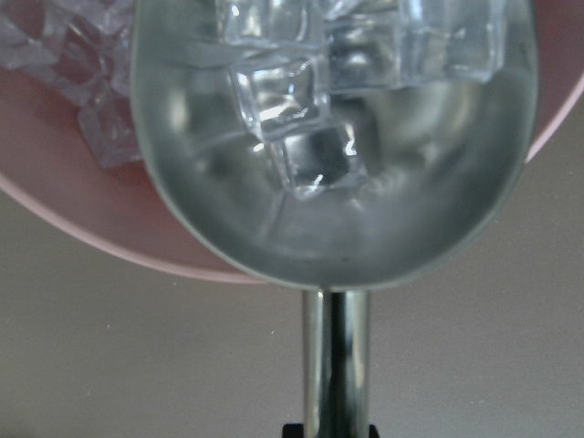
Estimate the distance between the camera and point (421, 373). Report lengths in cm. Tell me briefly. About 22.3 cm.
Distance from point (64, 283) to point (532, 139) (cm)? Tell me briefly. Approximately 20.4 cm.
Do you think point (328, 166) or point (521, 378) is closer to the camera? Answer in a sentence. Point (328, 166) is the nearer one.
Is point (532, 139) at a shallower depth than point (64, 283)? yes
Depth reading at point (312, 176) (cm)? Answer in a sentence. The camera is 10.7 cm from point (312, 176).
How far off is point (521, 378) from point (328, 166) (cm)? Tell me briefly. Approximately 19.3 cm.
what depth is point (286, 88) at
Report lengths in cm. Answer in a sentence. It's about 10.8 cm away.
